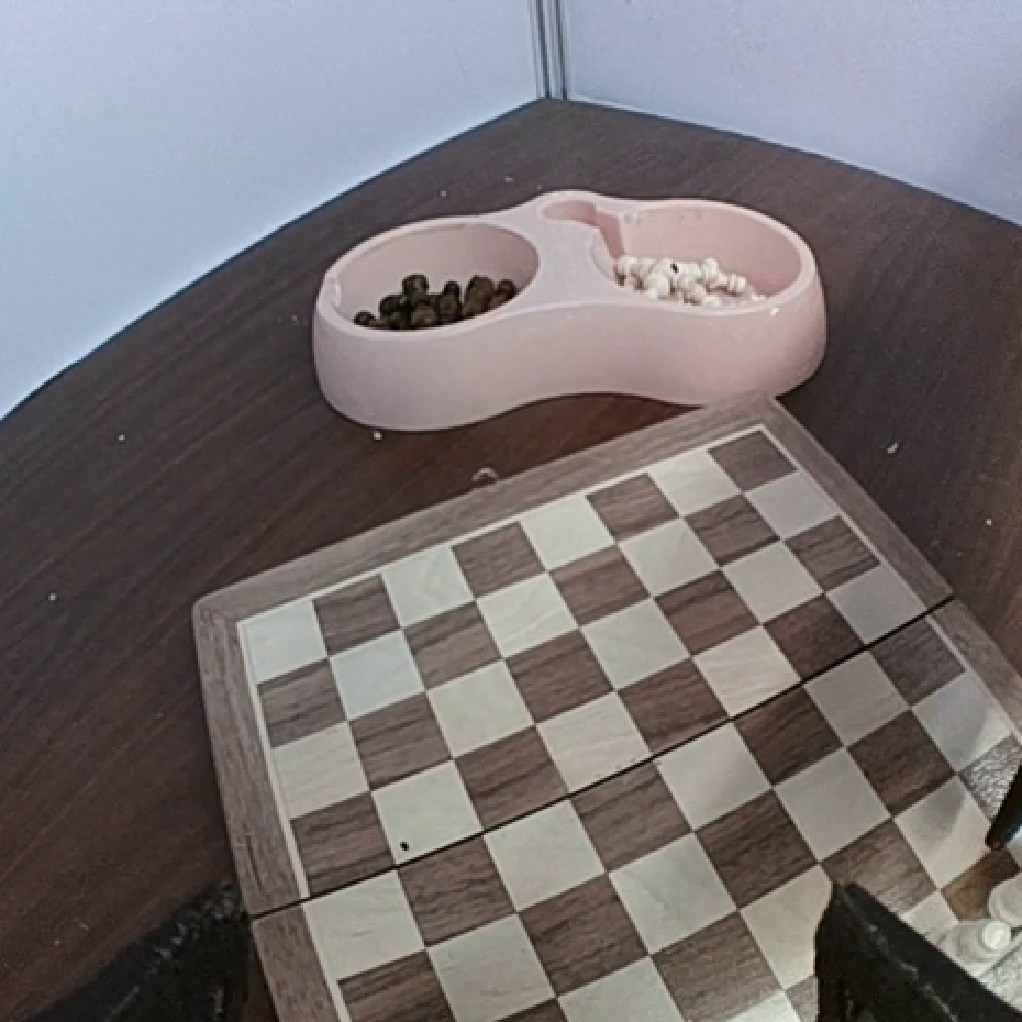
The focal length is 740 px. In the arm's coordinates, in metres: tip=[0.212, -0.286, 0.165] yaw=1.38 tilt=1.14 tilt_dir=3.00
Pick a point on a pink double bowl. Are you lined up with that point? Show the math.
Pink double bowl: pixel (574, 335)
Where the gripper would land if lowered straight down: (578, 1011)
Error right in the image ≈ 0.010 m
Error up in the image ≈ 0.306 m
Image right, in the arm's axes = (cos(yaw), sin(yaw)) = (cos(1.38), sin(1.38)) = (0.190, 0.982)
Image up, in the arm's axes = (-sin(yaw), cos(yaw)) = (-0.982, 0.190)
Move = error right * image right + error up * image up = 0.010 * (0.190, 0.982) + 0.306 * (-0.982, 0.190) = (-0.299, 0.068) m
Target = tip + move = (0.212, -0.286) + (-0.299, 0.068) = (-0.087, -0.218) m
Distance to move = sqrt((-0.299)^2 + 0.068^2) = 0.307 m
Lined up (within 0.02 m)? 0.307 >= 0.02, so no
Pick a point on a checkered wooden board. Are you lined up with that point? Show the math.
Checkered wooden board: pixel (563, 737)
Where the gripper would land if lowered straight down: (578, 1011)
Error right in the image ≈ -0.003 m
Error up in the image ≈ 0.092 m
Image right, in the arm's axes = (cos(yaw), sin(yaw)) = (cos(1.38), sin(1.38)) = (0.190, 0.982)
Image up, in the arm's axes = (-sin(yaw), cos(yaw)) = (-0.982, 0.190)
Move = error right * image right + error up * image up = -0.003 * (0.190, 0.982) + 0.092 * (-0.982, 0.190) = (-0.091, 0.015) m
Target = tip + move = (0.212, -0.286) + (-0.091, 0.015) = (0.121, -0.271) m
Distance to move = sqrt((-0.091)^2 + 0.015^2) = 0.092 m
Lined up (within 0.02 m)? 0.092 >= 0.02, so no
